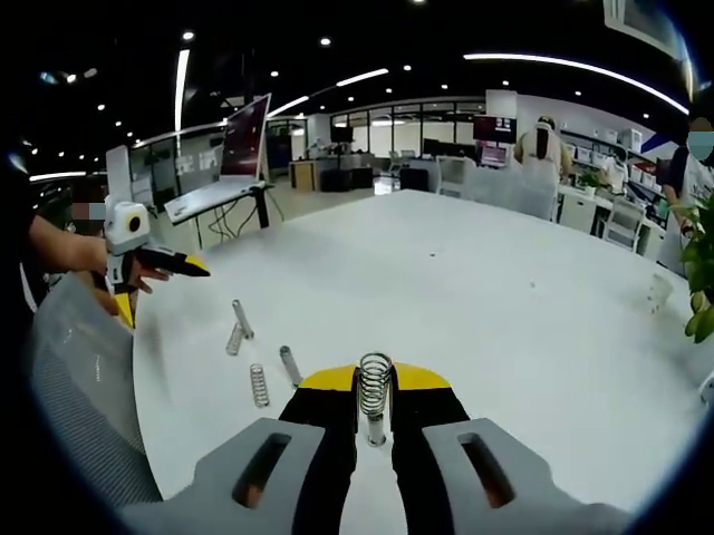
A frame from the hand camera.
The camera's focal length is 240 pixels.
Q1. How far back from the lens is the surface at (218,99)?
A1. around 142.3 inches

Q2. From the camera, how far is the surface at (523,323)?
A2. around 11.3 inches

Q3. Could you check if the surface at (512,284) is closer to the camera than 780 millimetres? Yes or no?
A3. yes

